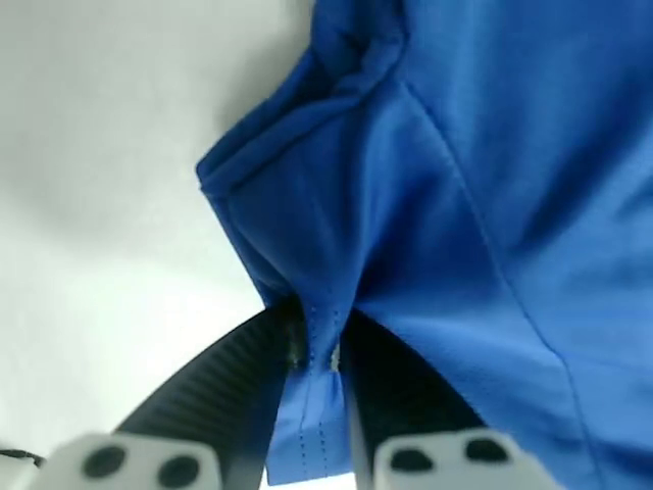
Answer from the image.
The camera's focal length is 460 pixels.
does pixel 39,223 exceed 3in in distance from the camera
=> Yep
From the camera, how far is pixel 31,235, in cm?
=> About 11.4cm
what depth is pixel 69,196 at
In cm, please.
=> About 10.5cm
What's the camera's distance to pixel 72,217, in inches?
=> About 4.3in
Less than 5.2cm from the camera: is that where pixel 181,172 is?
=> Nope
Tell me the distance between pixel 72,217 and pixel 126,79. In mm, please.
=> About 40mm
